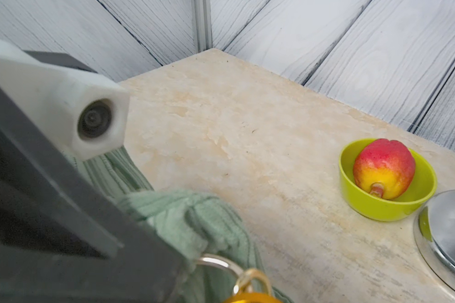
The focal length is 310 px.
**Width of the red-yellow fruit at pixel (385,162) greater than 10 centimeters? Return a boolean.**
False

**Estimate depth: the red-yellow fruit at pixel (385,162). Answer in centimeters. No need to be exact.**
Approx. 33 centimeters

